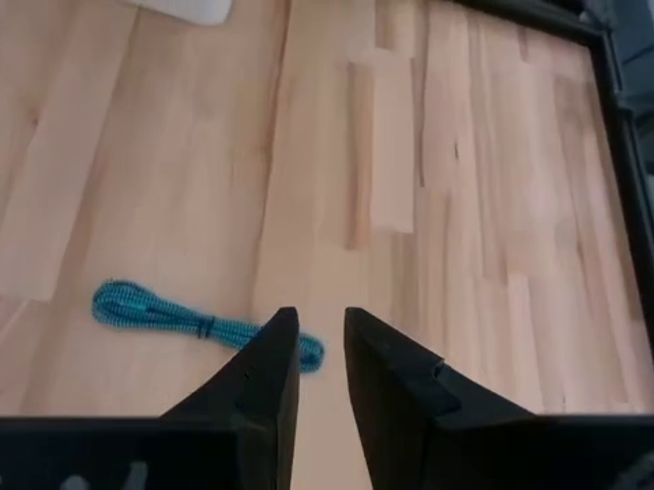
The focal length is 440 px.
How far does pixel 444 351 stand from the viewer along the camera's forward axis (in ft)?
1.21

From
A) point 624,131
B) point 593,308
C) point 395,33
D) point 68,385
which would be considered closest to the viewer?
point 68,385

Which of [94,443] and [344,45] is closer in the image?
[94,443]

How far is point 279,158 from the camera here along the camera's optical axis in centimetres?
37.7

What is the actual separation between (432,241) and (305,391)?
176mm

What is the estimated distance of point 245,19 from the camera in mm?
416

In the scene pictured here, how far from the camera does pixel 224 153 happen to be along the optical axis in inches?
14.18

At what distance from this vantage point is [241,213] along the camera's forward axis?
13.69 inches

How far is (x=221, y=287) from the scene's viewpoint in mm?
322

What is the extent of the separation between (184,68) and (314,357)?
268 mm

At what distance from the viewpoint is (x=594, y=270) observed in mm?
459

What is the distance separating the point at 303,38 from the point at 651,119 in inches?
16.88

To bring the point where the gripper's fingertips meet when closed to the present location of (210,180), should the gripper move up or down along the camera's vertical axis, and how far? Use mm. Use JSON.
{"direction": "up", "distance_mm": 72}

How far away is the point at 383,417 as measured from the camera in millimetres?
78

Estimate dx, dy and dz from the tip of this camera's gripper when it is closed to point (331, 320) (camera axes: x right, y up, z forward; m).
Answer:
(0.003, -0.039, 0.235)

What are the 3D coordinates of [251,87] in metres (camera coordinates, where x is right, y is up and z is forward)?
(-0.069, 0.141, 0.392)

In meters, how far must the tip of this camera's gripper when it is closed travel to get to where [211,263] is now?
0.23

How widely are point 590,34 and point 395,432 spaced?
0.66 m

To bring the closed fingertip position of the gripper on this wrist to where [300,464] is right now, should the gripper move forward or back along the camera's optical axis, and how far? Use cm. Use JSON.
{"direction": "forward", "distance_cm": 19.2}

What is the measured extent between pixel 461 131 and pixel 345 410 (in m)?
0.30

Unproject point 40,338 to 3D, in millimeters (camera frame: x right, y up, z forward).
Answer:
(-187, -61, 269)

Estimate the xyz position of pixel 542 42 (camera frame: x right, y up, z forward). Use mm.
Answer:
(261, 246, 561)

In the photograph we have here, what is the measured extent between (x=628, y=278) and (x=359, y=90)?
13.02 inches

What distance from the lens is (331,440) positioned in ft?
1.03

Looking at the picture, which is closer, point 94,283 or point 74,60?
point 94,283

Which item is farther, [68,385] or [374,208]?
[374,208]

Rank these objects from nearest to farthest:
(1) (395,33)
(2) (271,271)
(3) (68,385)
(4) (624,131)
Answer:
(3) (68,385), (2) (271,271), (1) (395,33), (4) (624,131)
